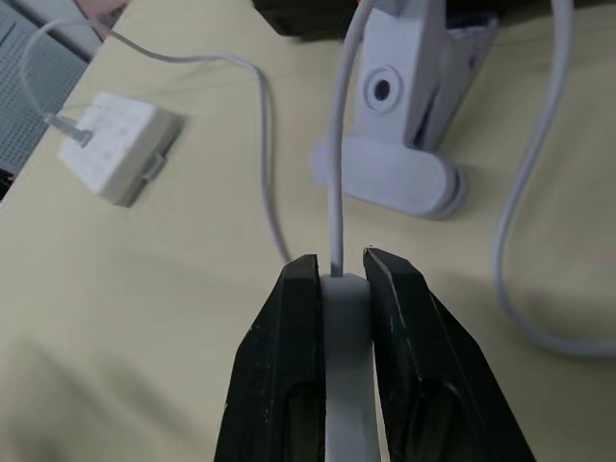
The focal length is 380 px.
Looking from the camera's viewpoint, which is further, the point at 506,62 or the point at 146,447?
the point at 146,447

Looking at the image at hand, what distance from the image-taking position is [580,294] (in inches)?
4.70

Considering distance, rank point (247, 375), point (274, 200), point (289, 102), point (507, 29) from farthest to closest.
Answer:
point (289, 102), point (274, 200), point (507, 29), point (247, 375)

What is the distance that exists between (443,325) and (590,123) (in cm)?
12.1

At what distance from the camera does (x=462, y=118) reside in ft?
0.555

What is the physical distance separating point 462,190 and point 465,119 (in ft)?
0.130

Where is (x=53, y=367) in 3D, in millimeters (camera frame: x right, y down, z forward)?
(-184, 101, 276)

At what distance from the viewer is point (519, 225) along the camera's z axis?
0.451ft

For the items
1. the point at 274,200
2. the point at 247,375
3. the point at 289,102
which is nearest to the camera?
the point at 247,375

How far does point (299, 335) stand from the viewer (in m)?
0.065

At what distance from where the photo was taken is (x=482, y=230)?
144 mm

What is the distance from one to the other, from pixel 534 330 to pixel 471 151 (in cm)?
7.7

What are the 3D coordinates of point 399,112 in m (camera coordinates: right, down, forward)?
(0.040, -0.048, 0.154)

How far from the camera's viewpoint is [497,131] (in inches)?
6.20

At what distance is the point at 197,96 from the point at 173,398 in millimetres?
246

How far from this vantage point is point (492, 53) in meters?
0.174

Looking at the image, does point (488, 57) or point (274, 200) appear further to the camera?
point (274, 200)

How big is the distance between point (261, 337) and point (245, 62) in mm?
280

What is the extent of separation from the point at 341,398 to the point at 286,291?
1.06 inches

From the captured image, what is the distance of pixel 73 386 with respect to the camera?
0.252 metres

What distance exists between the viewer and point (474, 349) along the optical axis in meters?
0.065

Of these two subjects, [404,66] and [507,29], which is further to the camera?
[507,29]

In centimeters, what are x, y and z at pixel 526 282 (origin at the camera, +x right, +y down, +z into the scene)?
(7.7, 1.8, 12.9)
